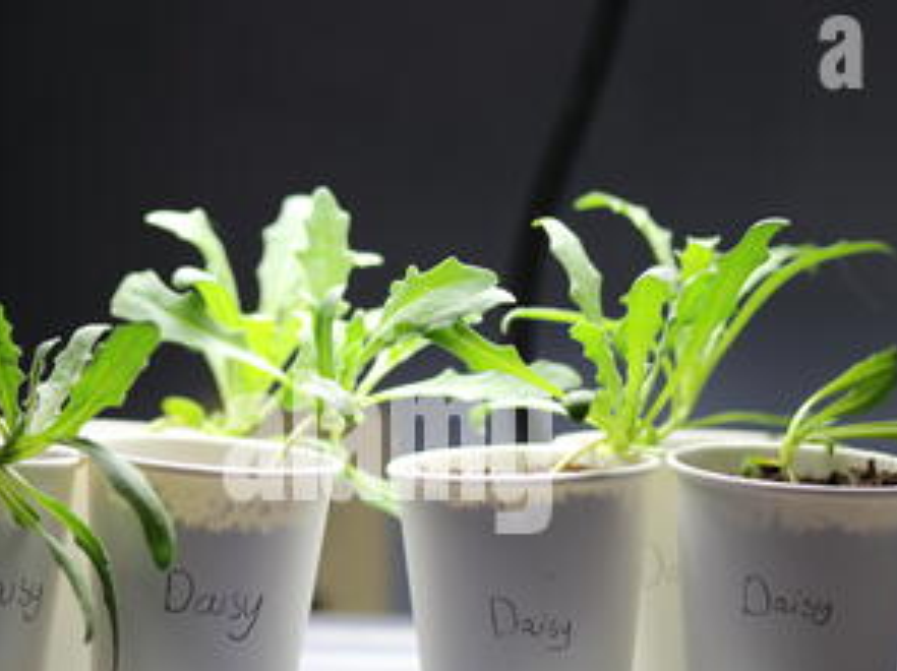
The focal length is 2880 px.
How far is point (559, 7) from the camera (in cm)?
105.1
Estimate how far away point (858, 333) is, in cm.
105.9
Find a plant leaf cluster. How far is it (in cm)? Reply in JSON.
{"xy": [35, 431], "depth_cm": 83.1}
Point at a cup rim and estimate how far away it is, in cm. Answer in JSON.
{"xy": [742, 483], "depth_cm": 83.2}
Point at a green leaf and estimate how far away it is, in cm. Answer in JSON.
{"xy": [86, 550], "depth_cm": 82.0}
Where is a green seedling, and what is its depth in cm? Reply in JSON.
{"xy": [666, 318], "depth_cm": 88.2}
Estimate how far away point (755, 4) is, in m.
1.038
